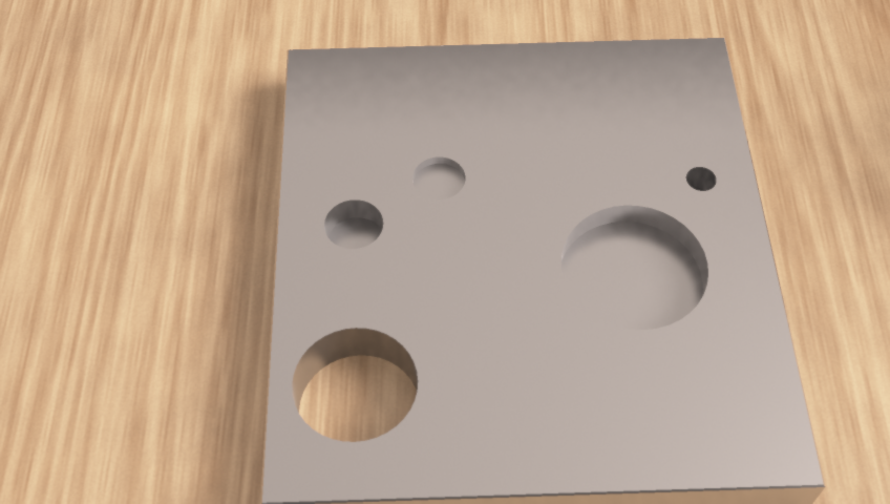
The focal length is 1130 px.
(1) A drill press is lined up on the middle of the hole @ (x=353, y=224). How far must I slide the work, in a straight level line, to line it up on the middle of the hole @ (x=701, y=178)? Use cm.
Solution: 10.5
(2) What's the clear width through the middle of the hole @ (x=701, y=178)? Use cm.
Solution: 0.9
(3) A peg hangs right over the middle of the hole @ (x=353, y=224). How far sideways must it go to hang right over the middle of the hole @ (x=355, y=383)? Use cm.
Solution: 5.2
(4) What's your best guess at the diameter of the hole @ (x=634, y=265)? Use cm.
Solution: 4.2
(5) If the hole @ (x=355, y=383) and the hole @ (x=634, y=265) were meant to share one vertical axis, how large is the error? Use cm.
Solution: 8.7
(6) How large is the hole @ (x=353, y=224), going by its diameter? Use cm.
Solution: 1.7
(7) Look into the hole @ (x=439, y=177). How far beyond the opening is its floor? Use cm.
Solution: 0.3
